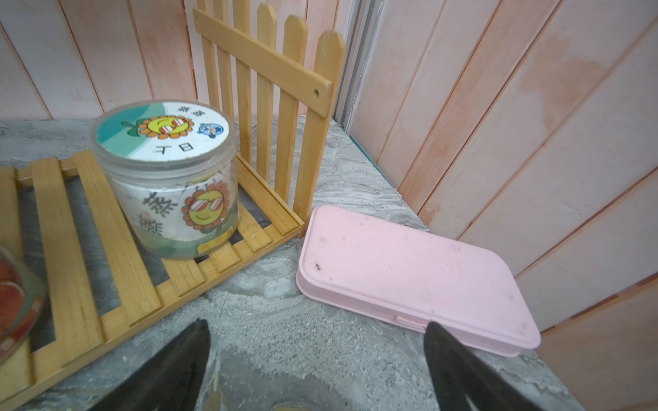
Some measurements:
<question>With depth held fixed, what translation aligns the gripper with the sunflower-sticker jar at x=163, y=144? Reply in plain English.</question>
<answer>Move the gripper 94 millimetres to the left and 55 millimetres up.</answer>
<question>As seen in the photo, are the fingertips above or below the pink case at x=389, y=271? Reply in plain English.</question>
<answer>The fingertips appear below the pink case at x=389, y=271 in the photo.</answer>
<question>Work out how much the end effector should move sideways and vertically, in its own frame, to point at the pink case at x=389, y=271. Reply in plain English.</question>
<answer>The in-plane displacement from the gripper axis to the pink case at x=389, y=271 amounts to 63 millimetres to the right and 52 millimetres down.</answer>
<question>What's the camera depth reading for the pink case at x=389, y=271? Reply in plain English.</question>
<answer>About 201 millimetres from the camera.</answer>
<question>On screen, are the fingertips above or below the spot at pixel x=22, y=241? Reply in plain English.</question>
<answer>The fingertips appear below the spot at pixel x=22, y=241 in the 2D image.</answer>
